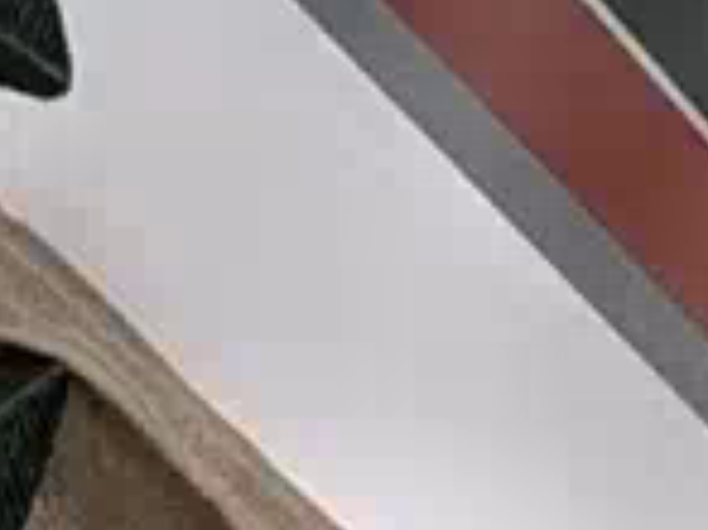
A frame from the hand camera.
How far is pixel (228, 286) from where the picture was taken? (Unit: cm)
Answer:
32.4 cm from the camera.
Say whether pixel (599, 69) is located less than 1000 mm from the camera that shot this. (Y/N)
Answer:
N
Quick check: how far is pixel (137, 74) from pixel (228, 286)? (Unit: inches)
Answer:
Best guess: 3.0 in.
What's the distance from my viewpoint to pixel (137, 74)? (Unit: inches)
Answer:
Pixel (137, 74) sits about 13.3 in away.
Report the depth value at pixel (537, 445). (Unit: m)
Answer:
Looks like 0.384 m.
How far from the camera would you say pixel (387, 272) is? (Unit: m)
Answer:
Looks like 0.375 m.
